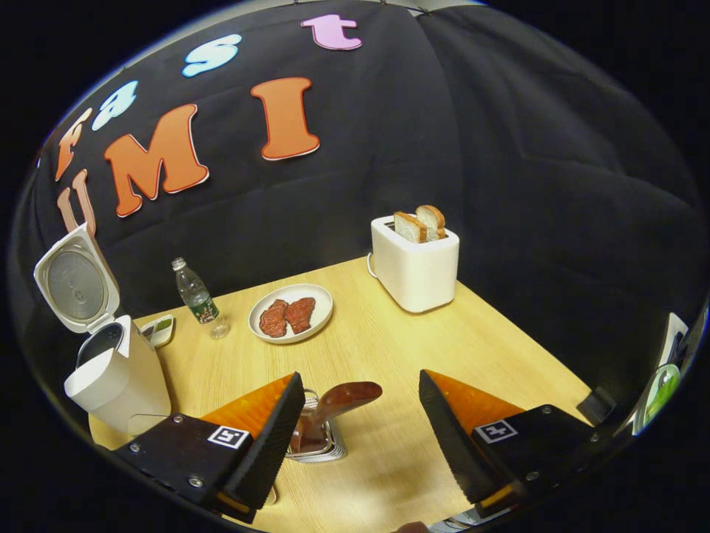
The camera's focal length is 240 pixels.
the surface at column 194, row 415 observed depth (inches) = 10.2
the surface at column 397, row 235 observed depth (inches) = 16.5
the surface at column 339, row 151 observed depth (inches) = 23.1
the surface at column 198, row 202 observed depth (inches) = 20.9
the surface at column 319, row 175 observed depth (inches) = 23.9
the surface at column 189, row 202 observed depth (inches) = 20.5
